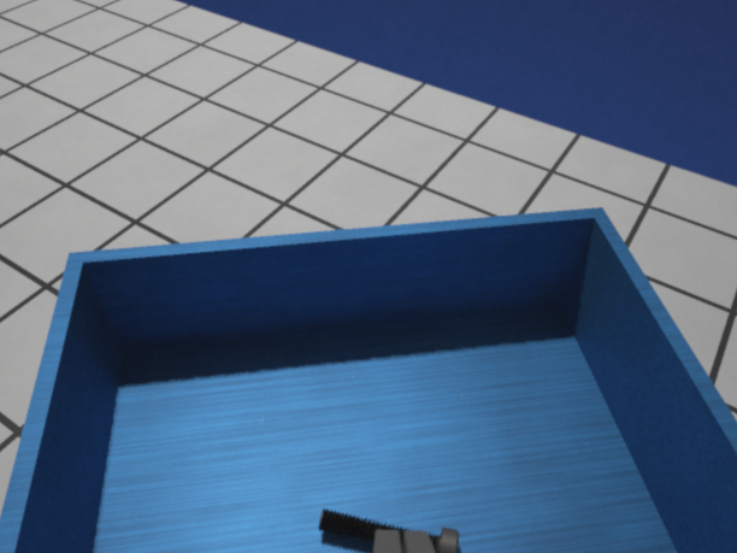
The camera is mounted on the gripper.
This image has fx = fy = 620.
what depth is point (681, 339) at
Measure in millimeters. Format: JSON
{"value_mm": 213}
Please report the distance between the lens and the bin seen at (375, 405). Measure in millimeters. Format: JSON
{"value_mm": 258}
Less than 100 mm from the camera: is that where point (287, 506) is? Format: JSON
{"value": false}
